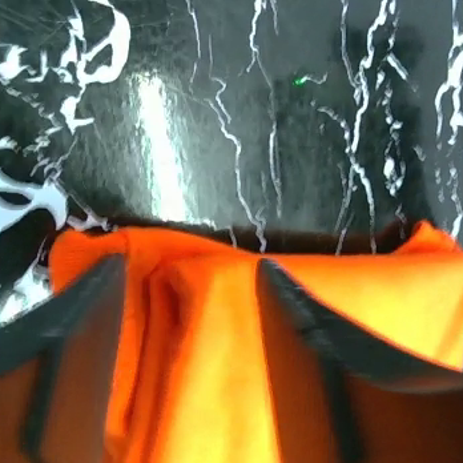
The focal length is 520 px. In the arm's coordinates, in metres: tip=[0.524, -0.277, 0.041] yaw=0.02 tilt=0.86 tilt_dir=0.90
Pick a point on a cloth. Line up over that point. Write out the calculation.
Cloth: at (190, 438)
Going straight down, the gripper lands at: (181, 268)
Error right in the image ≈ -0.003 m
Error up in the image ≈ -0.052 m
Image right, in the arm's axes = (cos(yaw), sin(yaw)) = (cos(0.02), sin(0.02)) = (1.000, 0.020)
Image up, in the arm's axes = (-sin(yaw), cos(yaw)) = (-0.020, 1.000)
Move = error right * image right + error up * image up = -0.003 * (1.000, 0.020) + (-0.052) * (-0.020, 1.000) = (-0.002, -0.052) m
Goal = tip + move = (0.524, -0.277) + (-0.002, -0.052) = (0.522, -0.329) m
Length of the move = sqrt((-0.002)^2 + (-0.052)^2) = 0.052 m
Lined up already (within 0.02 m)? 0.052 >= 0.02, so no
